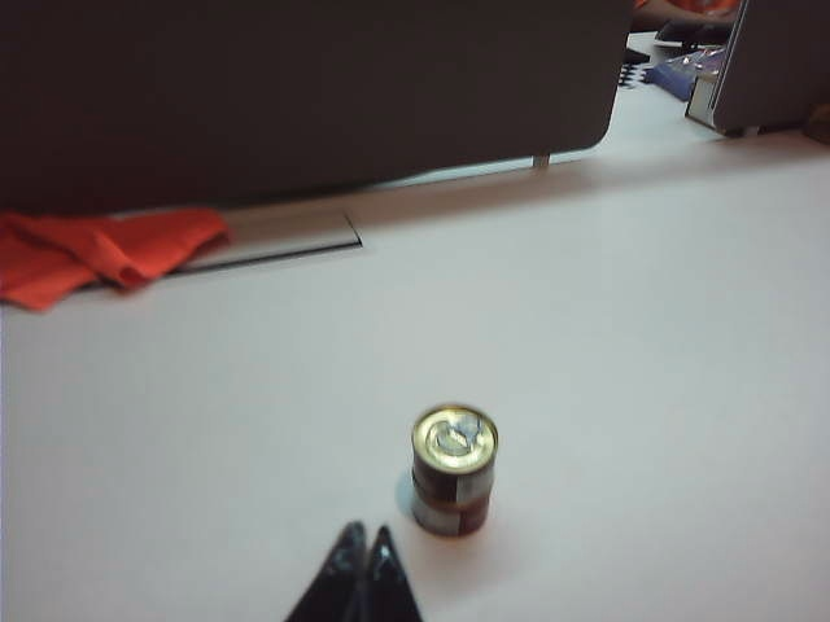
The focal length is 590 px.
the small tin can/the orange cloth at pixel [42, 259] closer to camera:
the small tin can
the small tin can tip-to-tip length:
83 millimetres
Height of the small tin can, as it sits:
71 millimetres
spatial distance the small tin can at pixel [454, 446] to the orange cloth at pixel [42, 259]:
521 millimetres
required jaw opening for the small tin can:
50 millimetres
